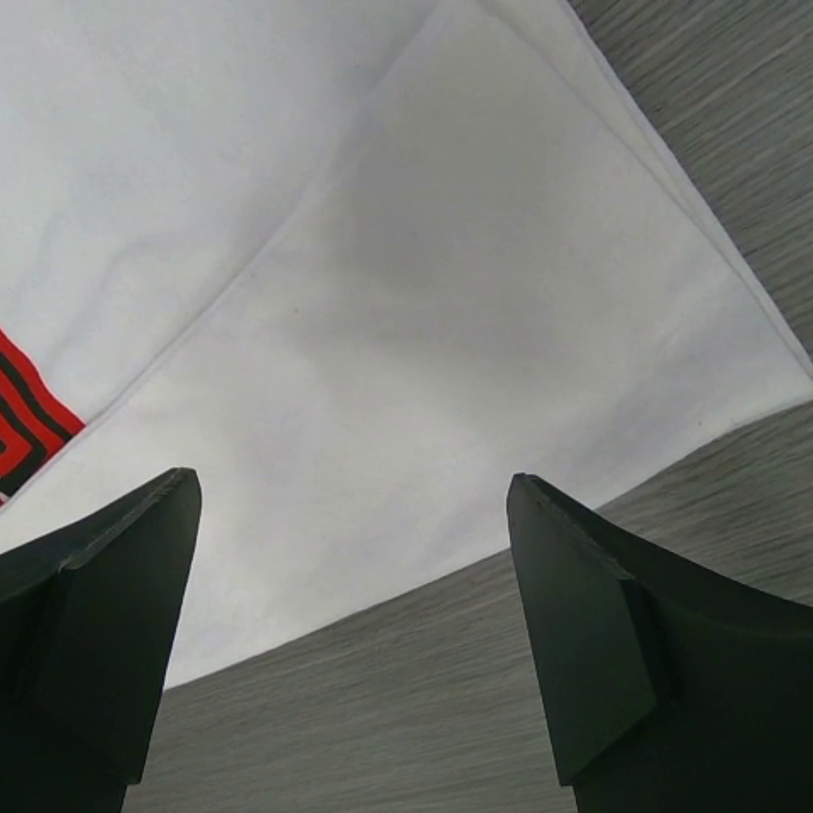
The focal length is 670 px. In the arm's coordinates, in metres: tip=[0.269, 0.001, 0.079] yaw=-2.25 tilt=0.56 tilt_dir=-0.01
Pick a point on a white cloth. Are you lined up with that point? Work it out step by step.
White cloth: at (500, 288)
Spot straight below the gripper: (430, 379)
Gap right in the image: about 0.019 m
Gap up in the image: about 0.031 m
Image right, in the arm's axes = (cos(yaw), sin(yaw)) = (cos(-2.25), sin(-2.25)) = (-0.628, -0.778)
Image up, in the arm's axes = (-sin(yaw), cos(yaw)) = (0.778, -0.628)
Move = gap right * image right + gap up * image up = 0.019 * (-0.628, -0.778) + 0.031 * (0.778, -0.628) = (0.012, -0.034) m
Target = tip + move = (0.269, 0.001) + (0.012, -0.034) = (0.281, -0.033) m
Distance to move = sqrt(0.012^2 + (-0.034)^2) = 0.036 m
Lined up (within 0.02 m)? 0.036 >= 0.02, so no
